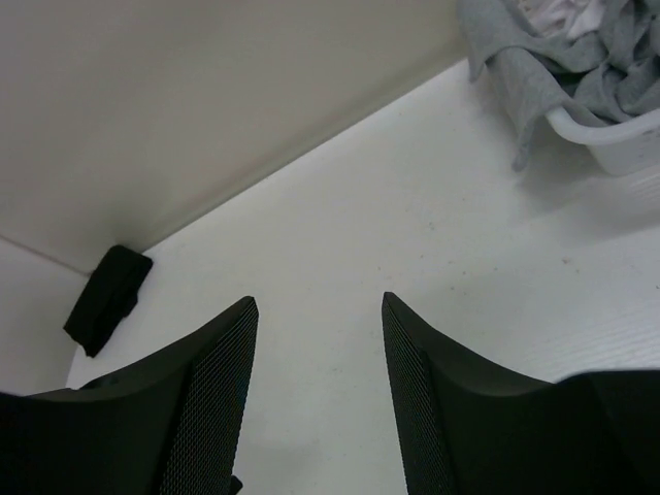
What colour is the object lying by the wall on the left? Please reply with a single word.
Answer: Black
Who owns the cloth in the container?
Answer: The photo doesn't show who owns the cloth.
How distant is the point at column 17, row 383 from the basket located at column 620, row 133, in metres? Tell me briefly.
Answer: Approximately 1.001 metres.
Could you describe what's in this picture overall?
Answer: Two dark gripper fingers reach in from the bottom over a pale, slightly marked surface that meets a plain wall. A white container with cloth draped in it sits at the upper right, and a small dark object lies near the wall on the left.
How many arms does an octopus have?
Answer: An octopus has eight arms.
